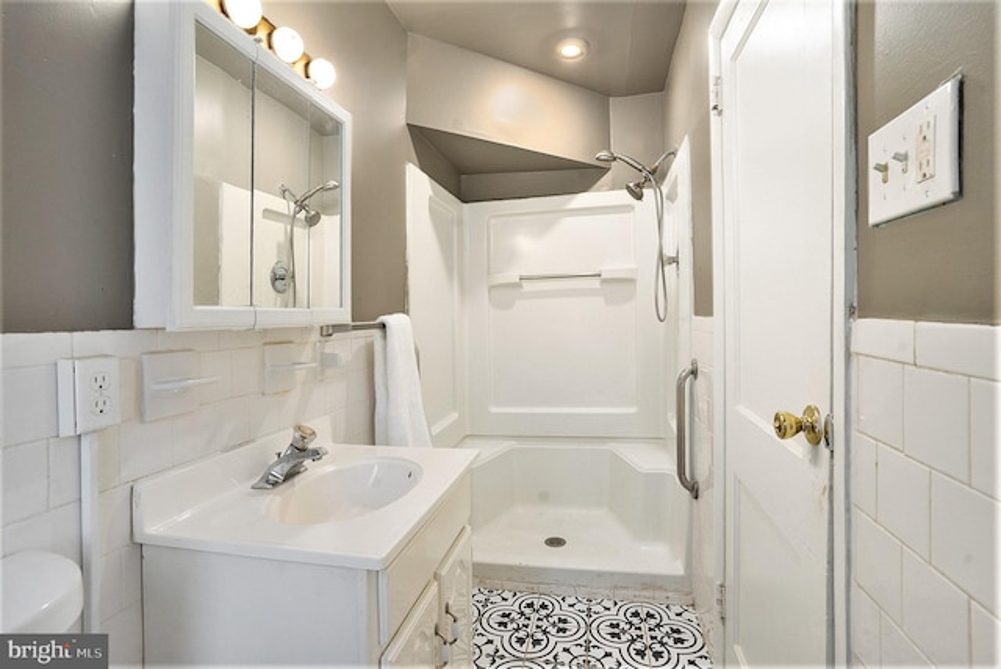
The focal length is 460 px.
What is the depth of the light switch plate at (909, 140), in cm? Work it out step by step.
Opposite edges: (960, 73), (870, 226)
Real size ≈ 20.6 cm
Apparent size = √((960 - 870)² + (226 - 73)²) = 178 px
Distance = focal length · real size / apparent size = 460 · 20.6 / 178 = 53.2 cm
